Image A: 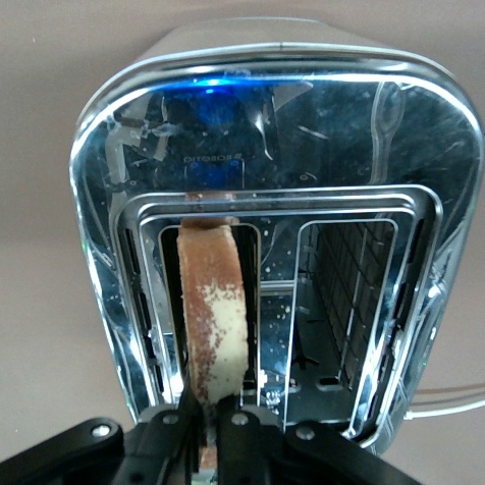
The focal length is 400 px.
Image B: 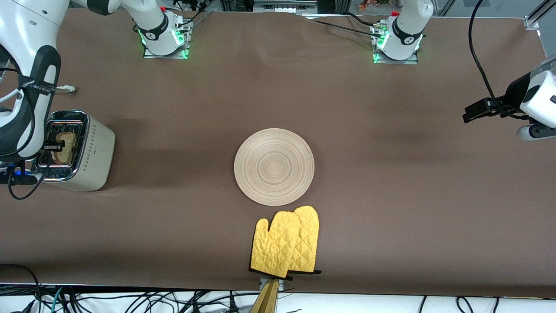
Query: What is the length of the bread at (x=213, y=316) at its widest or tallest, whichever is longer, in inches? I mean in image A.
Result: About 2.4 inches.
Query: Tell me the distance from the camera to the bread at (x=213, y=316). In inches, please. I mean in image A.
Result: It's roughly 4.6 inches from the lens.
